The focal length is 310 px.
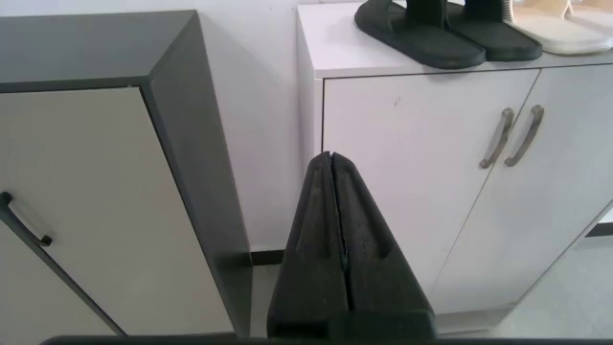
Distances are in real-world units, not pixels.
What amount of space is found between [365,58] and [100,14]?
0.46m

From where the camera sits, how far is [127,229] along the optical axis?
46.1cm

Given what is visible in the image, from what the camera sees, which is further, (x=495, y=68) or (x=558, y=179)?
(x=558, y=179)

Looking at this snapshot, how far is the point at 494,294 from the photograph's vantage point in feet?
2.37

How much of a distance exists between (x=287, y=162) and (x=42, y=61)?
47.4 centimetres

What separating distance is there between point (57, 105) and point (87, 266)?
1.008 ft

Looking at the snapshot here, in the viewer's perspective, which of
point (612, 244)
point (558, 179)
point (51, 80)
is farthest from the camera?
point (612, 244)

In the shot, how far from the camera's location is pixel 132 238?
474 mm

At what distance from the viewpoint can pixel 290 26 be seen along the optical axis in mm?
542

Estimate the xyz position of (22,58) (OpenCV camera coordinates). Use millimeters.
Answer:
(-331, -138, 363)

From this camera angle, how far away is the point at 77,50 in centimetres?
38.3

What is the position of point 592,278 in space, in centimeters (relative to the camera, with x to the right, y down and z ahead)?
(85.5, 30.4, 92.5)

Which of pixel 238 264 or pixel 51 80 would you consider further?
pixel 238 264

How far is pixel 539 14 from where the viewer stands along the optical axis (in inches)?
15.30

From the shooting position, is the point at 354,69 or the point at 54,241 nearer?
the point at 354,69

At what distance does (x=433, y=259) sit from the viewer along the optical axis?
1.942 ft

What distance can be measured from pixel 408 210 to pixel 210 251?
1.071 ft

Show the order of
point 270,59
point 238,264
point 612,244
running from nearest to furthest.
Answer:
point 270,59 < point 238,264 < point 612,244

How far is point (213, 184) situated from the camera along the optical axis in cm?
56.5

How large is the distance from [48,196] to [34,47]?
0.626ft

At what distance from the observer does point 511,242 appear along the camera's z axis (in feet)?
1.85

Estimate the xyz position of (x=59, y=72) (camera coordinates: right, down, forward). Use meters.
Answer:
(-0.264, -0.112, 0.332)

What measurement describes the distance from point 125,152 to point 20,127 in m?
0.11
